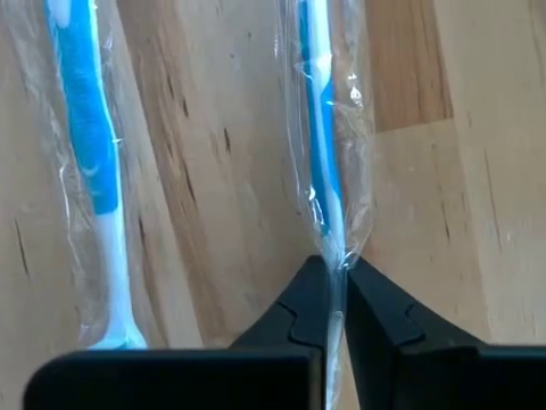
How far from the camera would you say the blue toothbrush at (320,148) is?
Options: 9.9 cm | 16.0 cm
9.9 cm
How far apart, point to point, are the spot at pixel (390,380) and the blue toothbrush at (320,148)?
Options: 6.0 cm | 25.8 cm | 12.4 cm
6.0 cm
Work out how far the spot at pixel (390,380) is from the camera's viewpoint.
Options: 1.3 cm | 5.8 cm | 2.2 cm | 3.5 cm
5.8 cm
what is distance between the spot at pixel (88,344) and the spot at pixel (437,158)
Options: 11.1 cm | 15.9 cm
11.1 cm
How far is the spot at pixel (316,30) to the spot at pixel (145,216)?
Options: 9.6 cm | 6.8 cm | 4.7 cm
6.8 cm
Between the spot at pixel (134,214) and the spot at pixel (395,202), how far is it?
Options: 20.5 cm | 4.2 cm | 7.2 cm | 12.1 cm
7.2 cm
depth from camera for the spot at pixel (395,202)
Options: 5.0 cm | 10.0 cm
10.0 cm
